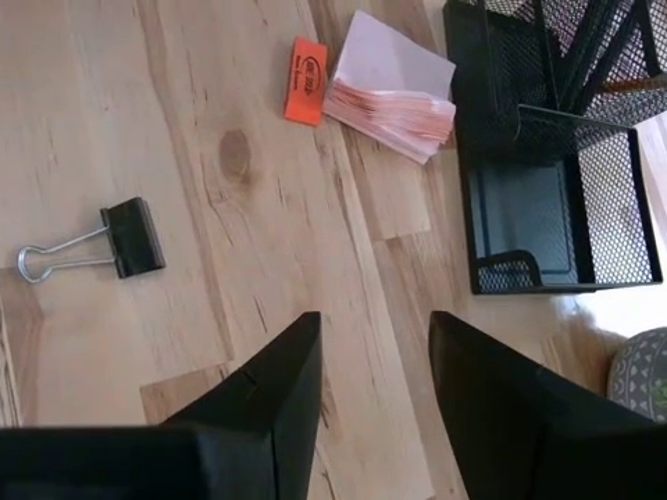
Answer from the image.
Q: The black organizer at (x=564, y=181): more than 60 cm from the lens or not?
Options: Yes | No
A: No
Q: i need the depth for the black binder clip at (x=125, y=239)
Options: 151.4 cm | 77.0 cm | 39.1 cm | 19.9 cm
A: 19.9 cm
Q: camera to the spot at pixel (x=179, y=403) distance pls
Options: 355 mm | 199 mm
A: 199 mm
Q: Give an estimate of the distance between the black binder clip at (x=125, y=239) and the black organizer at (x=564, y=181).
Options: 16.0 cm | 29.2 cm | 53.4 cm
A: 29.2 cm
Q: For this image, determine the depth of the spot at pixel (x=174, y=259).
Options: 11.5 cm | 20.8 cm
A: 20.8 cm
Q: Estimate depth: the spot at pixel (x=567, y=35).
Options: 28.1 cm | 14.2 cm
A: 28.1 cm
